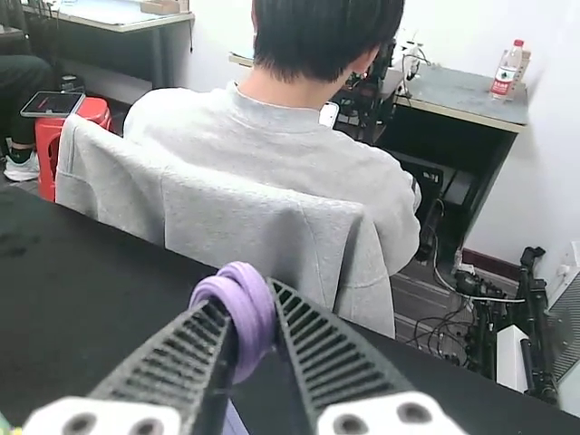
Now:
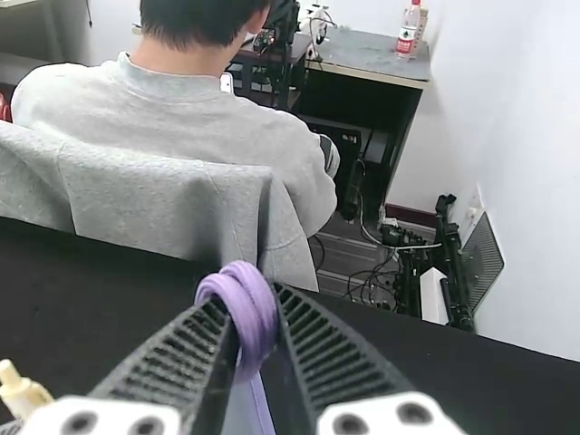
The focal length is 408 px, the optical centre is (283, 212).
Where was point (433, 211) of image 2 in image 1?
[518, 263]
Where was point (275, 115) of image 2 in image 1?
[370, 152]
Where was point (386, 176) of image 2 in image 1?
[466, 219]
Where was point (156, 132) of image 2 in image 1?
[253, 159]
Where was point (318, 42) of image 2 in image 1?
[408, 78]
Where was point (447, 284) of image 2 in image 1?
[529, 346]
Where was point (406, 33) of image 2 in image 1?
[504, 75]
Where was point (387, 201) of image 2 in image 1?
[465, 246]
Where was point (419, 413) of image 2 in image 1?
on the gripper
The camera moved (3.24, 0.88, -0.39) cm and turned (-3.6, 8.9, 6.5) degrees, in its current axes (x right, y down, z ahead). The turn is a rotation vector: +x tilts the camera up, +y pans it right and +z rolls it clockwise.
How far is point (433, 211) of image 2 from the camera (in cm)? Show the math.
Match in image 1: (518, 263)
Lens distortion: small
Without the rotation = (518, 263) rotated by (3.6, -8.9, -6.5) degrees = (442, 213)
Disparity in x = 442 − 433 = 9 px, too small to triangulate
Depth ≈ 188.0 cm
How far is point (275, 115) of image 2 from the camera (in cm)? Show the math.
Match in image 1: (370, 152)
Lens distortion: small
Without the rotation = (370, 152) rotated by (3.6, -8.9, -6.5) degrees = (297, 121)
Disparity in x = 297 − 275 = 22 px
Pixels from centre = 297 − 283 = 14 px
Depth = (focal length × move right − pixels from centre × move ahead) ÷ disparity = (408 × 3.24 − 14 × (-0.39)) ÷ 22 = (1321.92 − (-5.46)) ÷ 22 = 1327.38 ÷ 22 = 60.3 cm
